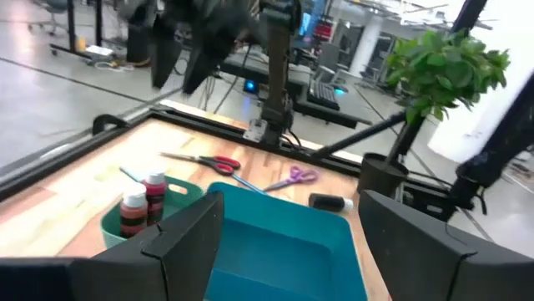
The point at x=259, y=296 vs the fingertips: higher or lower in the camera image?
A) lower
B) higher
A)
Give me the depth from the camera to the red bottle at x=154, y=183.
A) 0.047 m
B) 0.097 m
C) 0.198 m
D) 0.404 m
D)
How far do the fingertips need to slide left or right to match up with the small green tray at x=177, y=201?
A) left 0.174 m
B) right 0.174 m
A)
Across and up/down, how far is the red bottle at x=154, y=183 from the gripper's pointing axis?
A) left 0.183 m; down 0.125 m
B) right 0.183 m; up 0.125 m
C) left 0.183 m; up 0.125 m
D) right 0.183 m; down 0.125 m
A)
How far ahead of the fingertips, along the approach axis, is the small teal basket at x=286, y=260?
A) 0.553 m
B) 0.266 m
B)
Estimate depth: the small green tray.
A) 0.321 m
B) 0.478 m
B)
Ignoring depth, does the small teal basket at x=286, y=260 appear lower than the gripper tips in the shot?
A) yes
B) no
A)
